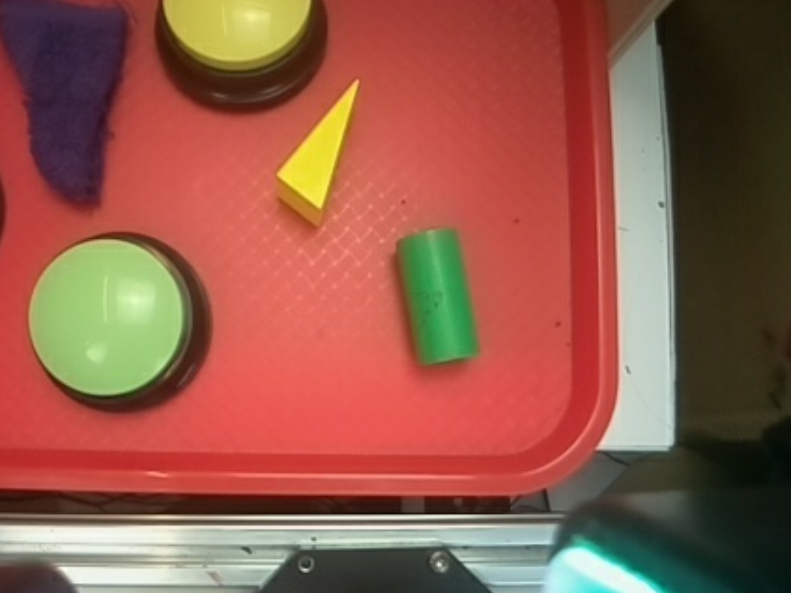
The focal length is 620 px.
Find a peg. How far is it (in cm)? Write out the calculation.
Location: (438, 296)
Endpoints: (424, 230), (449, 363)
Apparent size = √((449 − 424)² + (363 − 230)²) = 135 px
Physical size ≈ 6.2 cm
Distance = focal length × physical size ÷ apparent size = 620 × 6.2 ÷ 135 = 28.5 cm
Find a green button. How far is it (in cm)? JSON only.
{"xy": [115, 317], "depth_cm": 27.0}
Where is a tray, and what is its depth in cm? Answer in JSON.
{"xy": [221, 459], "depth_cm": 30.1}
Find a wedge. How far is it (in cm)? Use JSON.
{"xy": [320, 158], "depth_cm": 27.9}
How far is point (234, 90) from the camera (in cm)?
29.8
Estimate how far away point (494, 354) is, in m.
0.31
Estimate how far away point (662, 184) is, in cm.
31.8
